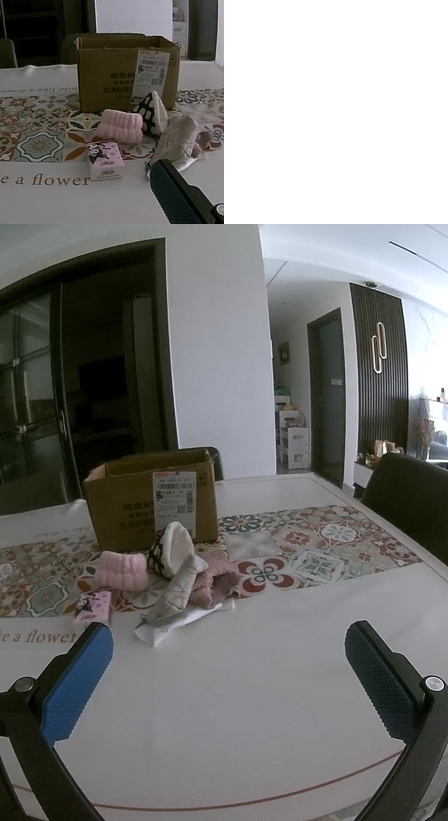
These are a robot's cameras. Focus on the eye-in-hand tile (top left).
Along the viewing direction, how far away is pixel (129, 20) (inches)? 64.7 in.
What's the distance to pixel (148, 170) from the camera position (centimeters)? 37.3 cm.
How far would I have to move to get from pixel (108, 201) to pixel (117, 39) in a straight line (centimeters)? 43.6 cm.
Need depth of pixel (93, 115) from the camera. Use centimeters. 54.6 cm.
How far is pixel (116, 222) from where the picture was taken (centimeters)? 28.6 cm.
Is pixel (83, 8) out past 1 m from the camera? Yes.
